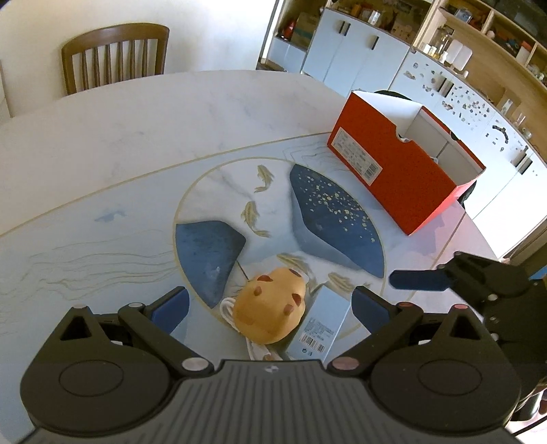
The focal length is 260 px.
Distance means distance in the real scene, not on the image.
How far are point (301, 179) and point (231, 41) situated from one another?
3.718 feet

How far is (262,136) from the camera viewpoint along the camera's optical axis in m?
0.381

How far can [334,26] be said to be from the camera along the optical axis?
1.842m

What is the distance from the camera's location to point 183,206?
0.263 meters

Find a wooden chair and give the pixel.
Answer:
[117, 33]

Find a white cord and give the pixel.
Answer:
[228,307]

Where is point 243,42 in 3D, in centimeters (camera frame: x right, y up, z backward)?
(-14.8, 96.7, -106.8)

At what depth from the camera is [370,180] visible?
14.35 inches

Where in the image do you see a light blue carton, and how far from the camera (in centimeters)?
[317, 324], 19.4 centimeters

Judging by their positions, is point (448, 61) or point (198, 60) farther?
point (448, 61)

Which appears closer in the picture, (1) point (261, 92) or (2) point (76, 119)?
(2) point (76, 119)

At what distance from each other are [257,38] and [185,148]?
1182 mm

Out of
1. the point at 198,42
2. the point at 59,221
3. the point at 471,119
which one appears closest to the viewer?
the point at 59,221

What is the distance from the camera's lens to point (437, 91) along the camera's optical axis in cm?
145.2

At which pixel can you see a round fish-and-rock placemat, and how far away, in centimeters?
(228, 193), 29.1 centimeters

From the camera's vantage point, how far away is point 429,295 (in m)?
0.284

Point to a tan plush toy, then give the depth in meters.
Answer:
[273, 307], 0.164 meters

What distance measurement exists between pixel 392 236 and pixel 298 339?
0.220m

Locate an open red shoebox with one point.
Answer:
(392, 167)

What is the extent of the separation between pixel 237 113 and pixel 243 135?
0.228 feet

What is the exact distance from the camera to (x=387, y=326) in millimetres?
76

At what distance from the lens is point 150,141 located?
0.309m

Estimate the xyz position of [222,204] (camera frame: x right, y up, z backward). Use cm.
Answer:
(-5.6, 2.7, -27.9)
